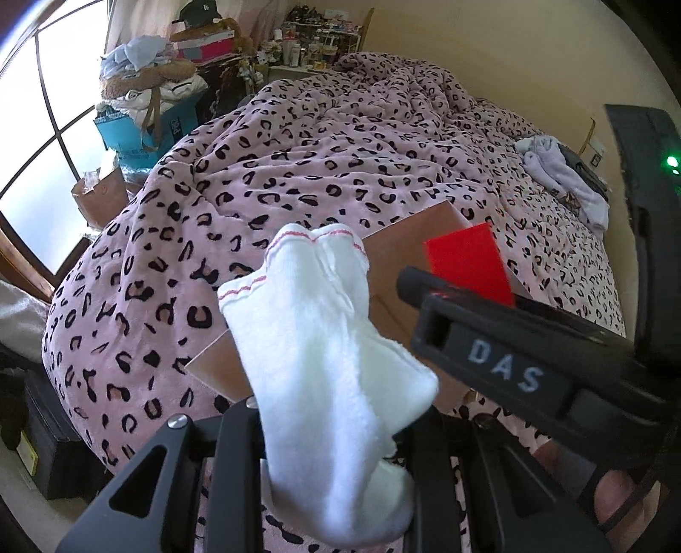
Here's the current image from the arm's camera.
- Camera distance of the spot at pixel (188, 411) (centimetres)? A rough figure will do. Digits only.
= 25
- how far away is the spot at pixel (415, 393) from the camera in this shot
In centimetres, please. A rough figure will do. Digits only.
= 7
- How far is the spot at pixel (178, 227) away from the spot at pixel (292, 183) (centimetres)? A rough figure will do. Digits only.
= 21
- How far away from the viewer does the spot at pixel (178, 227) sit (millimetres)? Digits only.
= 361
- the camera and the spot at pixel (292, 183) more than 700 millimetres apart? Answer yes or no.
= no
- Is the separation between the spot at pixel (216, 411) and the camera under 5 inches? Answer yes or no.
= no
